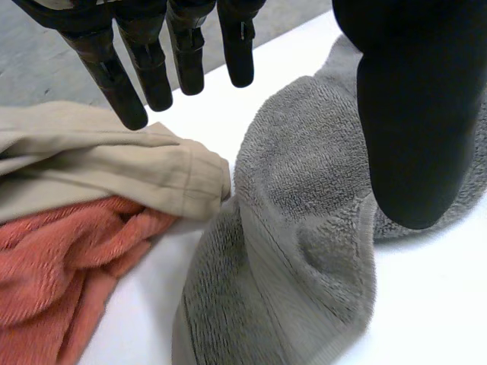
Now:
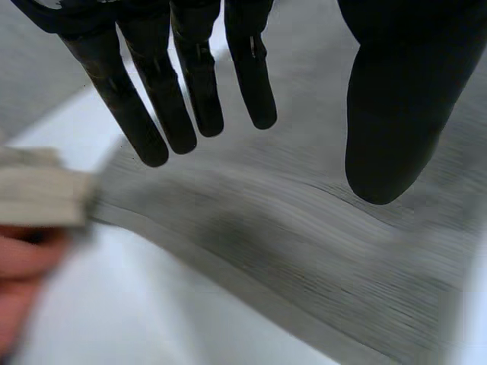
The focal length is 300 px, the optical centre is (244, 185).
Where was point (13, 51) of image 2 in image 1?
[82, 66]
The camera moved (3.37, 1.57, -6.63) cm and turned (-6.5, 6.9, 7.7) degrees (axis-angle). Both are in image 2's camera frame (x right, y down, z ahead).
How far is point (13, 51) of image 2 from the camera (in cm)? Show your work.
Same point in image 1: (82, 66)
Lens distortion: small
Without the rotation = (82, 66) rotated by (6.5, -6.9, -7.7) degrees = (2, 42)
Parallax in x = 2 - 13 = -11 px
Pixels from centre = 2 - 244 = -242 px
Depth = (focal length * move right - pixels from centre * move ahead) / parallax = (300 * 3.37 - (-242) * (-6.63)) / (-11) = (1011 - 1604.46) / (-11) = -593.46 / (-11) = 54.0 cm
